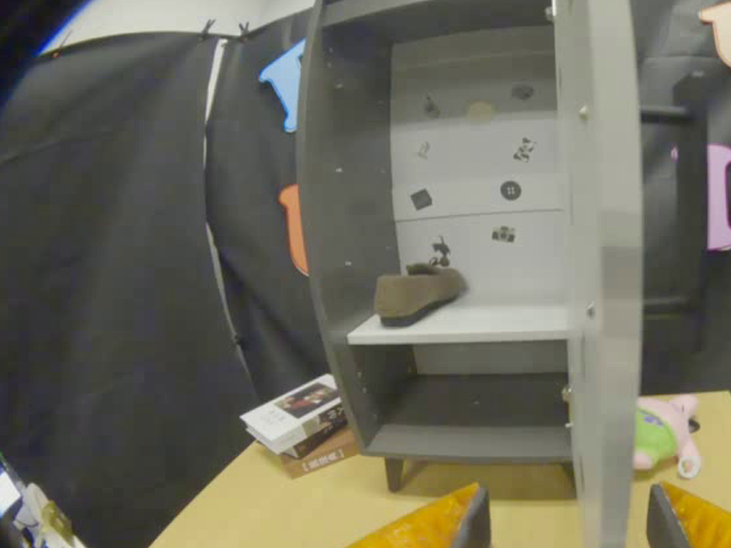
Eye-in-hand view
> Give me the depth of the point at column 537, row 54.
2.3 ft
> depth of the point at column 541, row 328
1.7 ft
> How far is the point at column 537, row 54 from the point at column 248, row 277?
3.3 ft
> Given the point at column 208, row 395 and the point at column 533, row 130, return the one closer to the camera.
the point at column 533, row 130
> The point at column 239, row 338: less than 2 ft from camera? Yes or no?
no
